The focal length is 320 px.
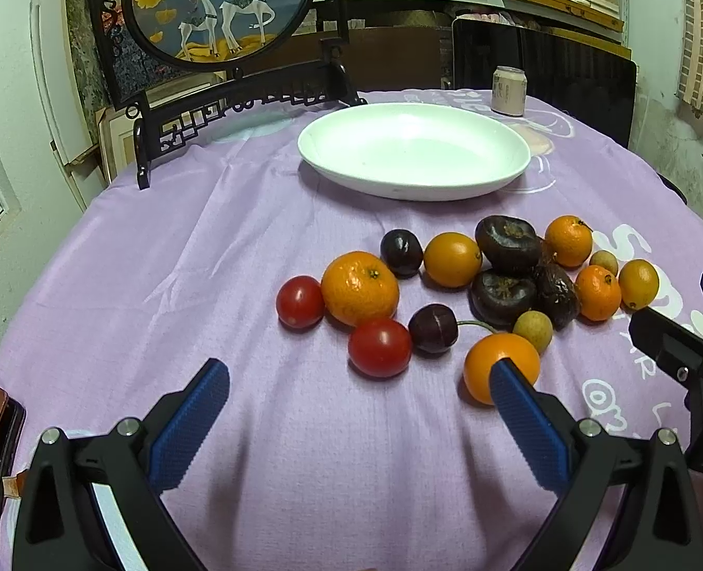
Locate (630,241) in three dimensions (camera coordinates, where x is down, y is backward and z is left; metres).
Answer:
(-0.038, -0.218, -0.268)

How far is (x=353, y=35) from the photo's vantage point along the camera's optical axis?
2.968 ft

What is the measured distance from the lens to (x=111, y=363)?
0.579 ft

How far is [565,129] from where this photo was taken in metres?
0.423

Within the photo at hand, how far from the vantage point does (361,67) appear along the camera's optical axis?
98.8 cm

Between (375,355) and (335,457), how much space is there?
5.4 centimetres

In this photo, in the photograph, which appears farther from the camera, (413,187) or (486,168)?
(486,168)

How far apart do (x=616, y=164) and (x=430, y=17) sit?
41.18 inches

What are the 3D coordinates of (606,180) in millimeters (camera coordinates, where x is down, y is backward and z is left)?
(-129, -296, -327)

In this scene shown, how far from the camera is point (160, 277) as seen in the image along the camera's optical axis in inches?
9.24

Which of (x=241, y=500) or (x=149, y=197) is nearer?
(x=241, y=500)

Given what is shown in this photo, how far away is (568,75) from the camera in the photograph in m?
1.006

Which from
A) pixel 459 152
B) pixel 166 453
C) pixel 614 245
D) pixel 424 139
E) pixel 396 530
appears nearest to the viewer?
pixel 166 453

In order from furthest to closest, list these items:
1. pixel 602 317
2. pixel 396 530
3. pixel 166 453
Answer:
1. pixel 602 317
2. pixel 396 530
3. pixel 166 453

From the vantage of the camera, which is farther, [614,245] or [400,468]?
[614,245]

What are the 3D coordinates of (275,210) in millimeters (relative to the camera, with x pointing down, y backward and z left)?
(-69, -285, 71)

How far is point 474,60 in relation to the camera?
0.892 m

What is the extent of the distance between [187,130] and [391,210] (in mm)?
393

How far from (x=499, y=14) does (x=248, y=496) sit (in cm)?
153.9

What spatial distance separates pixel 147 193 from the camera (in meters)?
0.362

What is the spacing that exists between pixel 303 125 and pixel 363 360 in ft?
1.436

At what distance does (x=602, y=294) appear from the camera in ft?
0.511

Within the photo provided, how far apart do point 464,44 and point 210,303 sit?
1191 mm
